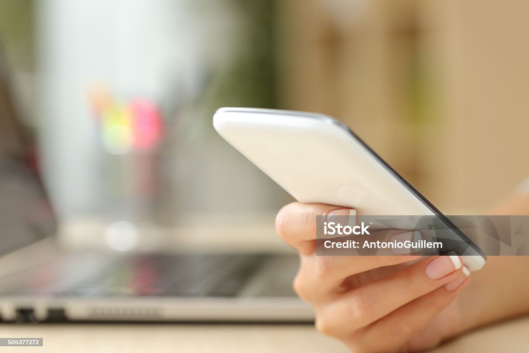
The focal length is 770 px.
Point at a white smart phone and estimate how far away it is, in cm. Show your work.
Pixel: (325, 164)
Edges: (217, 109), (484, 254)
Span in pixels = √((484 − 217)² + (254 − 109)²) = 304 px
Real span ≈ 13.5 cm
Distance from the camera = focal length × real span / span in pixels = 770 × 13.5 / 304 = 34.2 cm
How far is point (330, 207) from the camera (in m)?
0.376
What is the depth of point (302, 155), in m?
0.343
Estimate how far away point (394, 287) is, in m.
0.379
